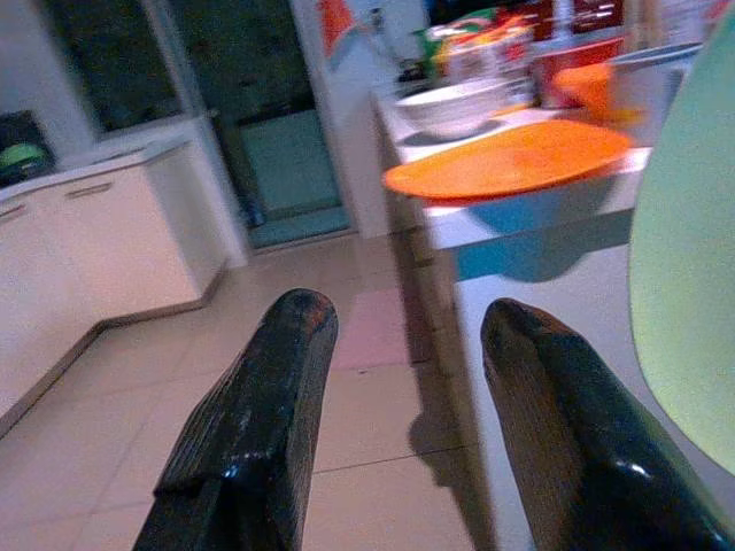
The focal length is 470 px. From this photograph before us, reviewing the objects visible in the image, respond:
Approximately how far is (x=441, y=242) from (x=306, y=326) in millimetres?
373

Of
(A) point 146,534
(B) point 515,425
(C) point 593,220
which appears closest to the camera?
(A) point 146,534

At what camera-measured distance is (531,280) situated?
0.45 meters

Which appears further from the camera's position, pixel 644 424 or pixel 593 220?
pixel 593 220

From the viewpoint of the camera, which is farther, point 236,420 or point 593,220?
point 593,220

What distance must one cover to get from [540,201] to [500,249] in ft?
0.20

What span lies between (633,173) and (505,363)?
1.151 ft

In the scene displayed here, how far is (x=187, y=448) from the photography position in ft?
0.20

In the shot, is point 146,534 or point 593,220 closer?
point 146,534

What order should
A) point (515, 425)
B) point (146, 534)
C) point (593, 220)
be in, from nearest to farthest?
point (146, 534), point (515, 425), point (593, 220)

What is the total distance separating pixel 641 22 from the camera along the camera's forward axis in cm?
67.5

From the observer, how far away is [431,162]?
1.731 ft

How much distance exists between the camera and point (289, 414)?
0.204 feet

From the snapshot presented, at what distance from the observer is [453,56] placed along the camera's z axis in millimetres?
741

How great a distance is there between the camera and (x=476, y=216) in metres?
0.42

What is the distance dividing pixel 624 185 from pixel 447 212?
147 millimetres

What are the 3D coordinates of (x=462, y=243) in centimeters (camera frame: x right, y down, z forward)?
(8.8, -3.1, 43.6)

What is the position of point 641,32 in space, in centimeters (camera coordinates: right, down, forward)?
(40.1, -36.0, 67.0)

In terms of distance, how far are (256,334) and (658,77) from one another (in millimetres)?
475

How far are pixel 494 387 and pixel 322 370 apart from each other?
0.04 meters

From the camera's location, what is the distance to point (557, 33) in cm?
72.6

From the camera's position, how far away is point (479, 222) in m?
0.42

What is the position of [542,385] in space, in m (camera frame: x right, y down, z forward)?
(0.027, 0.017, 0.071)
